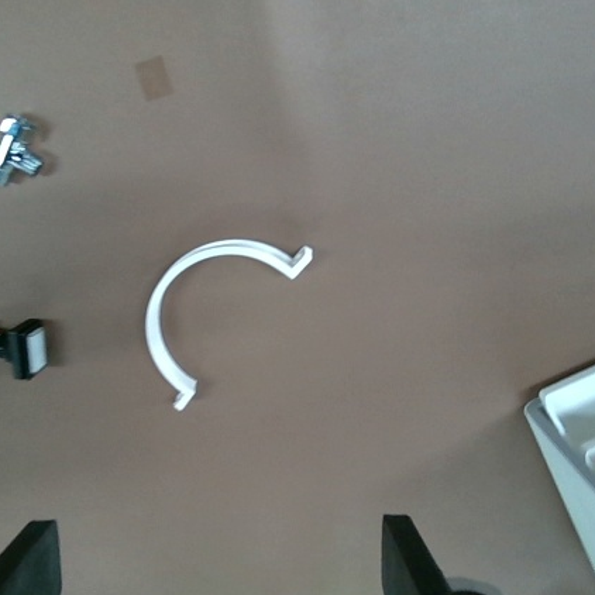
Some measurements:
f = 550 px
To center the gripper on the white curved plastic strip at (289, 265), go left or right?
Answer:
right
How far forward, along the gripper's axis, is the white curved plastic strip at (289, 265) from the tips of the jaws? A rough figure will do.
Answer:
33 centimetres
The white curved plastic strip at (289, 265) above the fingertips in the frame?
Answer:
yes
